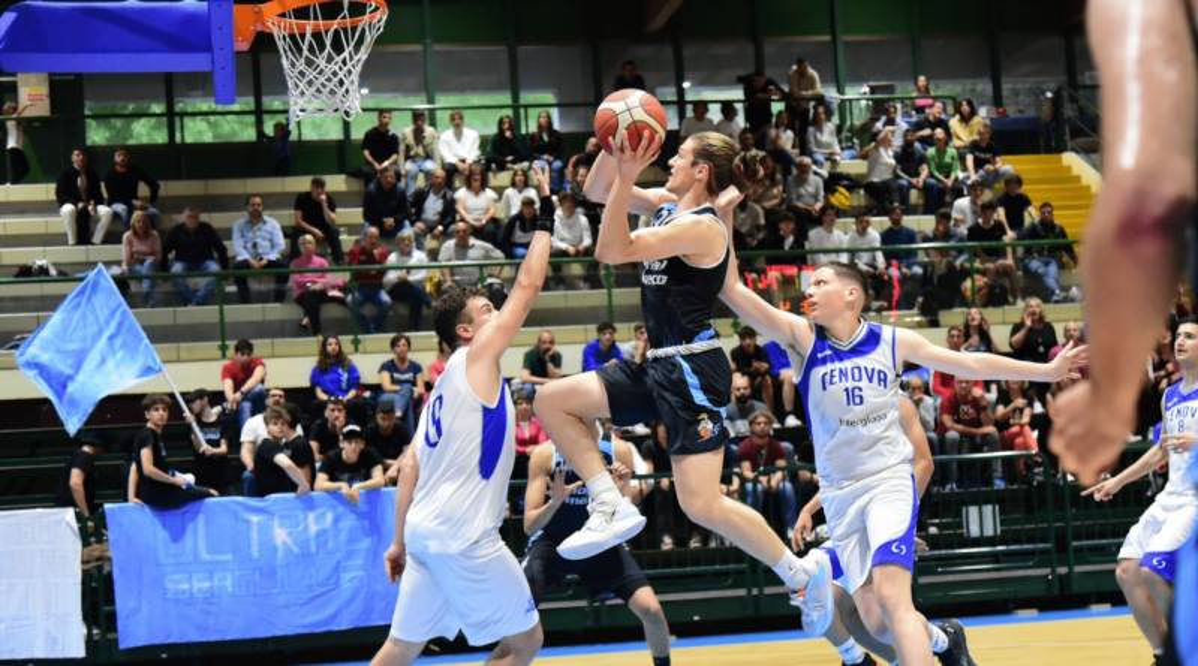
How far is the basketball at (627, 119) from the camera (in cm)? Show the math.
Endpoints: (593, 120), (667, 120)
Actual size ≈ 33.3 cm
Size in pixels = 667 − 593 = 74 px
Focal length ≈ 1520 px
Distance from the camera = focal length × actual size ÷ size in pixels = 1520 × 33.3 ÷ 74 = 684.0 cm
